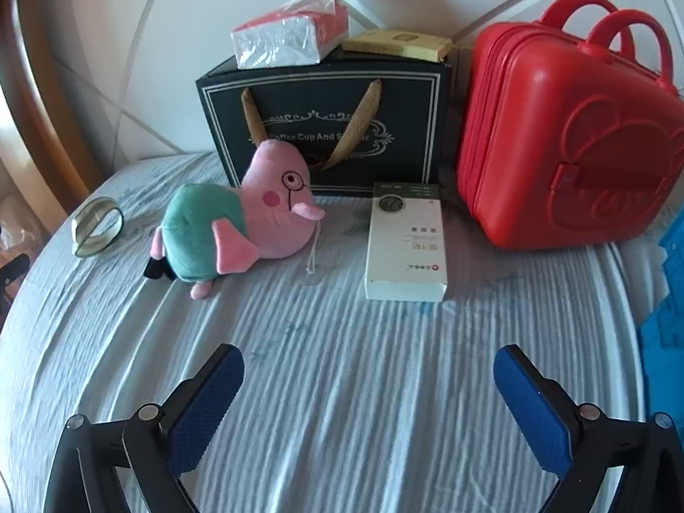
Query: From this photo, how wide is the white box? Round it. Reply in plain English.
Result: It measures about 7 centimetres.
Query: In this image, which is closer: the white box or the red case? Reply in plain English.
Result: The red case, by the look of it.
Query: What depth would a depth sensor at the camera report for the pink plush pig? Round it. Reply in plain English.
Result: Somewhere near 27 centimetres.
